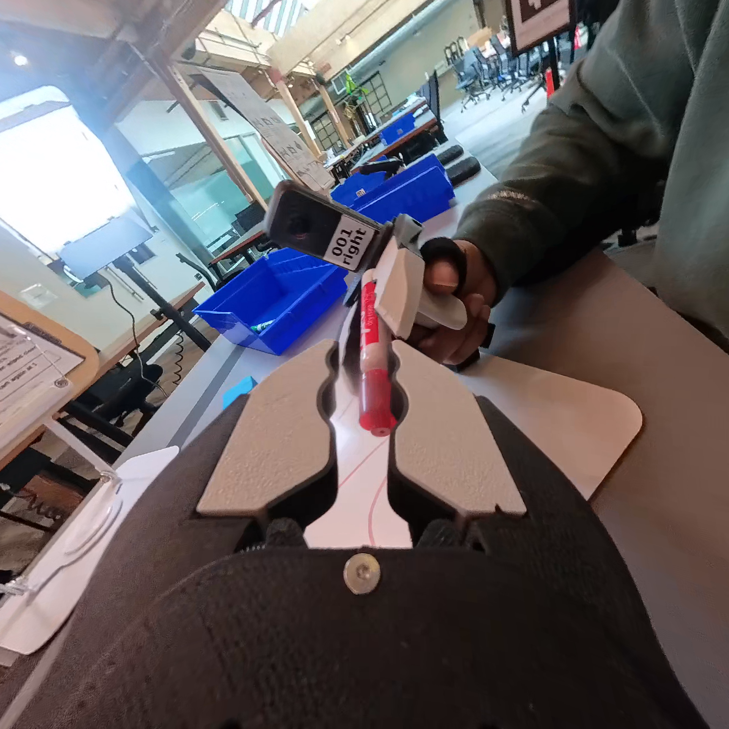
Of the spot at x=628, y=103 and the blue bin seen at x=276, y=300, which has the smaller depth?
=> spot at x=628, y=103
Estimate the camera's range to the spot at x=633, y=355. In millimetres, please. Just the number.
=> 205
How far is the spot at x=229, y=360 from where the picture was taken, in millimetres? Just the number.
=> 623
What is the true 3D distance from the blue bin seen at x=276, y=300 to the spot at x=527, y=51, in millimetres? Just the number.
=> 1412
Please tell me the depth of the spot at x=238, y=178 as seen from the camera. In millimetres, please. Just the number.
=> 4995
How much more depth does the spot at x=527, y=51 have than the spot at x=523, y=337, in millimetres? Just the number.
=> 915
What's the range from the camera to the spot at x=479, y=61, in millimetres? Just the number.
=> 4899
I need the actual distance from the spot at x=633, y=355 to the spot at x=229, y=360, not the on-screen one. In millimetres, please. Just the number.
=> 617
